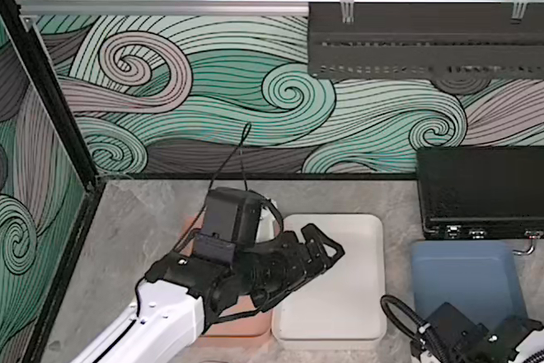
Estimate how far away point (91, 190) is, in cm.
127.3
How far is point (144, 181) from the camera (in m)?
1.241
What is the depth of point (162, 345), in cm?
54.4
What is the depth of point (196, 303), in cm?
58.0
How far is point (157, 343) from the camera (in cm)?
53.2
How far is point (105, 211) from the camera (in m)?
1.182
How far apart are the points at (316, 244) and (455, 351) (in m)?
0.212
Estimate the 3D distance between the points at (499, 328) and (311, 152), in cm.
67.6
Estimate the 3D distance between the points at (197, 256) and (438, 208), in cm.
55.2
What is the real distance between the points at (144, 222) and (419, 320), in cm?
67.0
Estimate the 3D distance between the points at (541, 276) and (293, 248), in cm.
53.7
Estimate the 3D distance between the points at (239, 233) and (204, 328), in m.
0.117
